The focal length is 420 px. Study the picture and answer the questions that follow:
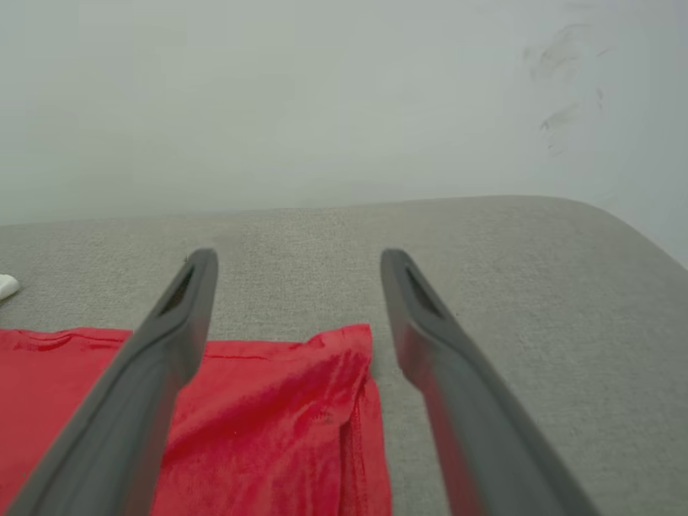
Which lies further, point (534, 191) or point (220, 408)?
point (534, 191)

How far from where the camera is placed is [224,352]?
0.258 meters

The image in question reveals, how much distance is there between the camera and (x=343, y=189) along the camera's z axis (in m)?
0.639

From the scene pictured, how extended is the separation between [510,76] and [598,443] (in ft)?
1.582

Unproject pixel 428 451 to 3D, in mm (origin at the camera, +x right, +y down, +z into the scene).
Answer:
(42, 98, 221)

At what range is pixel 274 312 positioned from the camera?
0.971 feet

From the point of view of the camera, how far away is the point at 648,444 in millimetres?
231

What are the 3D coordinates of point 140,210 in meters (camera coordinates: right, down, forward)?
(-0.330, -0.076, 0.634)

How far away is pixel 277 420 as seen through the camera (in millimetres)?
223

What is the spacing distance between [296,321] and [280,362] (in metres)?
0.043

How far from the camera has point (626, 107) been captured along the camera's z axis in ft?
1.965

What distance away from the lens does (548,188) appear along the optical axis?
2.174ft

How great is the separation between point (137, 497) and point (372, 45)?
1.848 ft

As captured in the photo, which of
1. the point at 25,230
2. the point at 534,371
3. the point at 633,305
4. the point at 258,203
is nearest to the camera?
the point at 534,371

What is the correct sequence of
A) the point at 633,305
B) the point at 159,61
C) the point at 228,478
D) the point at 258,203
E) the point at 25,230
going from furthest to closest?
the point at 258,203 > the point at 159,61 > the point at 25,230 > the point at 633,305 > the point at 228,478

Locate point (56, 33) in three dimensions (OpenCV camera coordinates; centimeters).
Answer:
(-37.7, -29.6, 48.1)

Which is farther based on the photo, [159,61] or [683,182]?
[683,182]

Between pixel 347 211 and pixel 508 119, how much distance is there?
31.3 centimetres

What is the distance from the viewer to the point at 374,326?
0.287 m

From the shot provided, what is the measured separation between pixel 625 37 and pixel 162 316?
2.218 ft

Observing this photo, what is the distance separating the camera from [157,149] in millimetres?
580

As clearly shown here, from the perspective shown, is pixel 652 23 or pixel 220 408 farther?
pixel 652 23

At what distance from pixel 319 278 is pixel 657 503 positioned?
0.228m
